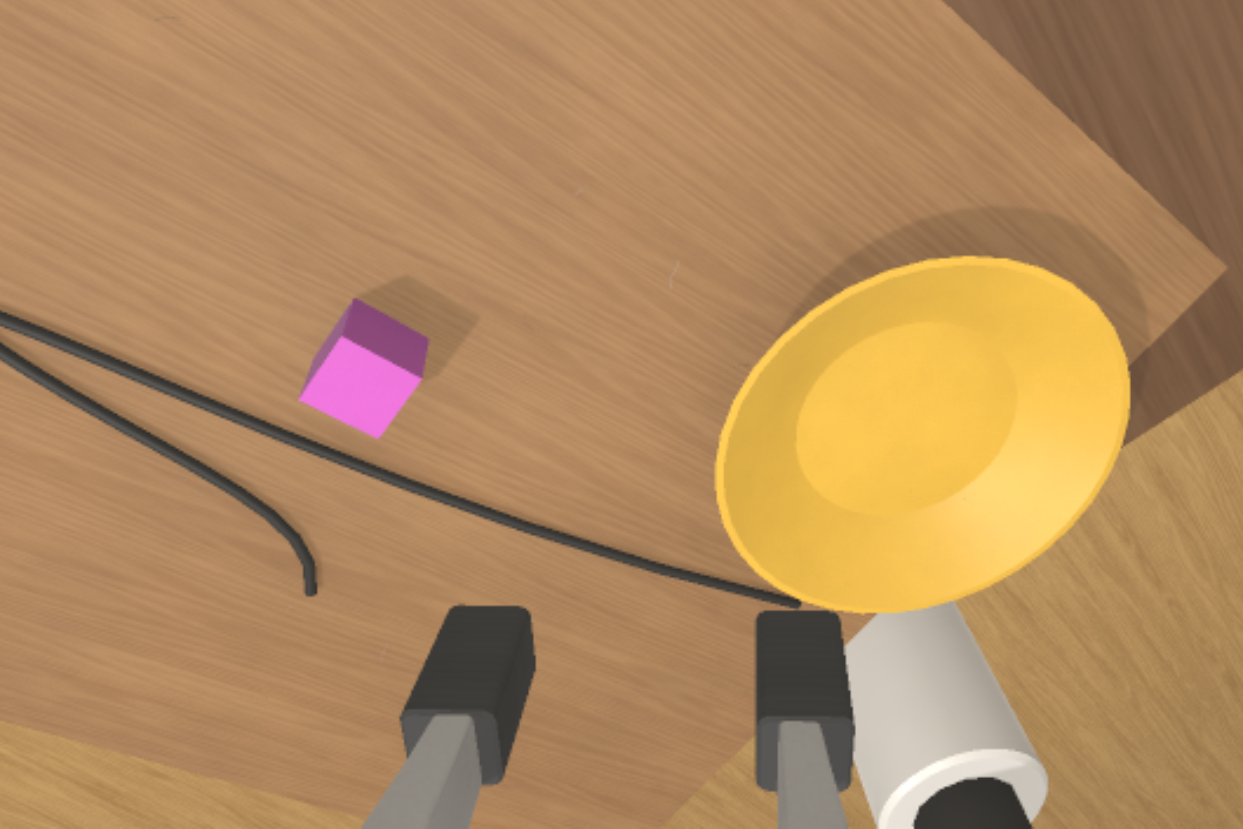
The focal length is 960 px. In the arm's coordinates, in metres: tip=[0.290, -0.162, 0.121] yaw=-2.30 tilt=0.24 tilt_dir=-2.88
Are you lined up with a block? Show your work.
Block: at (365, 369)
Spot straight below the gripper: (576, 166)
Error right in the image ≈ -0.069 m
Error up in the image ≈ -0.051 m
Image right, in the arm's axes = (cos(yaw), sin(yaw)) = (cos(-2.30), sin(-2.30)) = (-0.666, -0.746)
Image up, in the arm's axes = (-sin(yaw), cos(yaw)) = (0.746, -0.666)
Move = error right · image right + error up · image up = -0.069 · (-0.666, -0.746) + (-0.051) · (0.746, -0.666) = (0.008, 0.085) m
Target = tip + move = (0.290, -0.162) + (0.008, 0.085) = (0.298, -0.077) m
Length of the move = √(0.008² + 0.085²) = 0.085 m
Lined up (within 0.02 m)? 0.085 ≥ 0.02, so no
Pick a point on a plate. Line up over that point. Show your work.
Plate: at (922, 435)
Spot straight below the gripper: (576, 166)
Error right in the image ≈ 0.123 m
Error up in the image ≈ -0.112 m
Image right, in the arm's axes = (cos(yaw), sin(yaw)) = (cos(-2.30), sin(-2.30)) = (-0.666, -0.746)
Image up, in the arm's axes = (-sin(yaw), cos(yaw)) = (0.746, -0.666)
Move = error right · image right + error up · image up = 0.123 · (-0.666, -0.746) + (-0.112) · (0.746, -0.666) = (-0.165, -0.017) m
Target = tip + move = (0.290, -0.162) + (-0.165, -0.017) = (0.125, -0.179) m
Length of the move = √((-0.165)² + (-0.017)²) = 0.166 m
Lined up before moving (within 0.02 m)? 0.166 ≥ 0.02, so no
